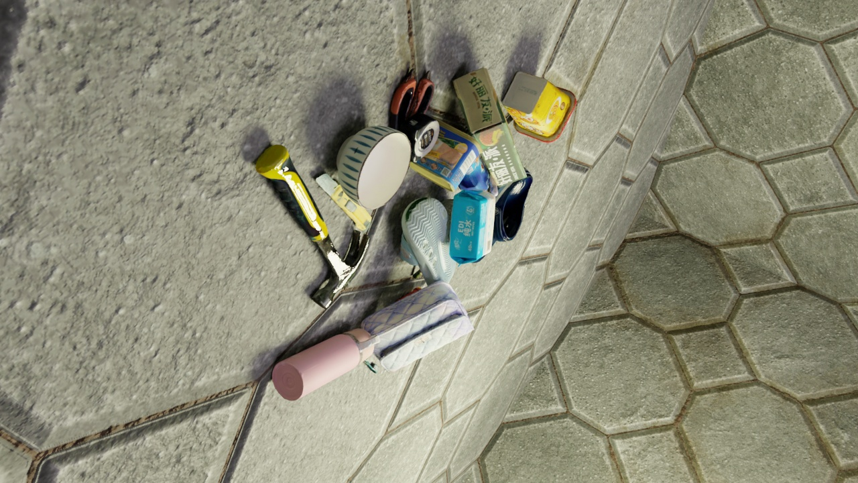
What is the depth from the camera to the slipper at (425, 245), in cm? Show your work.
Edges: (418, 198), (433, 282)
Real size across the view ≈ 15.8 cm
Apparent size = √((433 − 418)² + (282 − 198)²) = 85 px
Focal length ≈ 620 px
Depth = focal length × real size ÷ apparent size = 620 × 15.8 ÷ 85 = 115.2 cm
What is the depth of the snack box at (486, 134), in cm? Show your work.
Edges: (467, 73), (511, 184)
Real size across the view ≈ 21.1 cm
Apparent size = √((511 − 467)² + (184 − 73)²) = 119 px
Depth = focal length × real size ÷ apparent size = 620 × 21.1 ÷ 119 = 109.9 cm
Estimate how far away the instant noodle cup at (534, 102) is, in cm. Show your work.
Edges: (505, 93), (566, 124)
Real size across the view ≈ 13.8 cm
Apparent size = √((566 − 505)² + (124 − 93)²) = 68 px
Depth = focal length × real size ÷ apparent size = 620 × 13.8 ÷ 68 = 125.8 cm
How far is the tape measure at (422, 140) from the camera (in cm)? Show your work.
Edges: (413, 114), (428, 153)
Real size across the view ≈ 6.4 cm
Apparent size = √((428 − 413)² + (153 − 114)²) = 42 px
Depth = focal length × real size ÷ apparent size = 620 × 6.4 ÷ 42 = 94.5 cm
